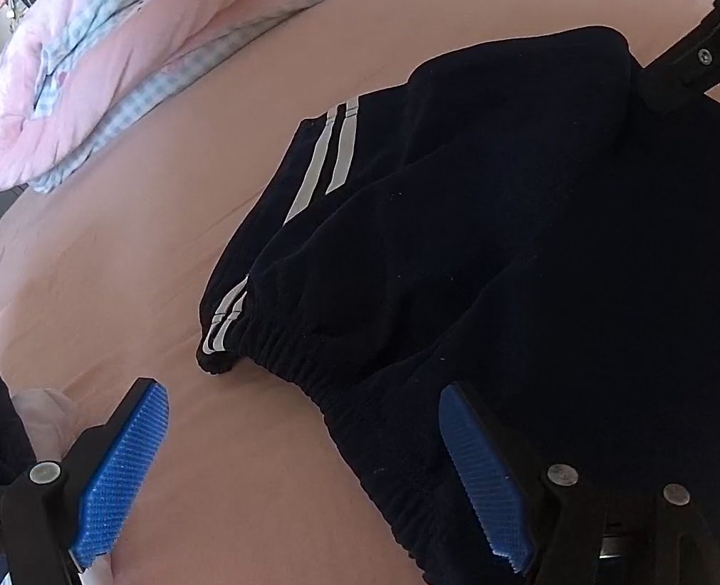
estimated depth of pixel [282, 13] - 67 centimeters
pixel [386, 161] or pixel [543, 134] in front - pixel [543, 134]
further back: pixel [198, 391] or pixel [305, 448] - pixel [198, 391]
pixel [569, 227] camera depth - 15 centimeters
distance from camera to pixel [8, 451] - 17 centimeters
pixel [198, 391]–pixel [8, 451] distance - 12 centimeters
